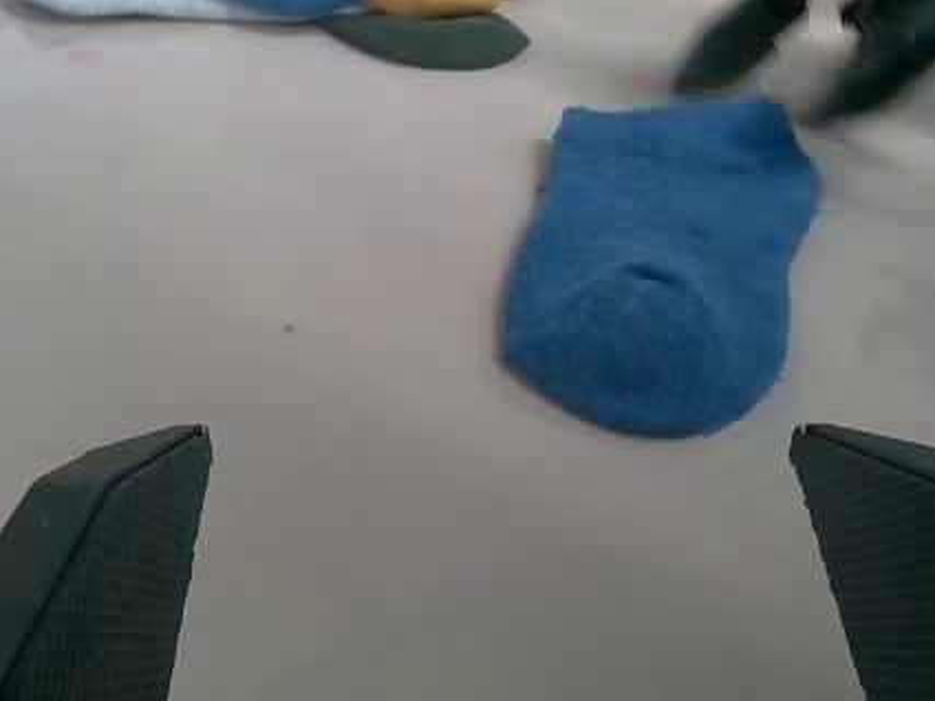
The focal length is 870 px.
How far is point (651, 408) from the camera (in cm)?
19.4
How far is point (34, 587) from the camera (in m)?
0.07
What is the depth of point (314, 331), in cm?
21.2
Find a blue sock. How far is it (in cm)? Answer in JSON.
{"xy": [649, 285], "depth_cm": 20.3}
